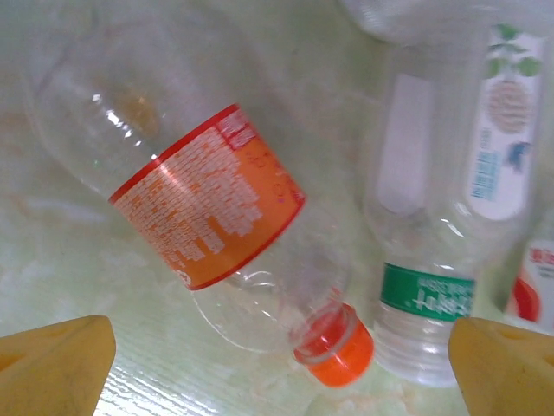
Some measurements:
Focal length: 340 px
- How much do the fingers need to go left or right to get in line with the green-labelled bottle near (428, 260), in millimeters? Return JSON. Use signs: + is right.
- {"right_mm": 65}
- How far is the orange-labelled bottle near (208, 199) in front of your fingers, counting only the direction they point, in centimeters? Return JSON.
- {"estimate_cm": 1.8}
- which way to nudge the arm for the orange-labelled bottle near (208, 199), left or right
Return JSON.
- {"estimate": "left"}
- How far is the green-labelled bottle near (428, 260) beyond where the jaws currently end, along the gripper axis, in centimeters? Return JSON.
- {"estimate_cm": 5.1}
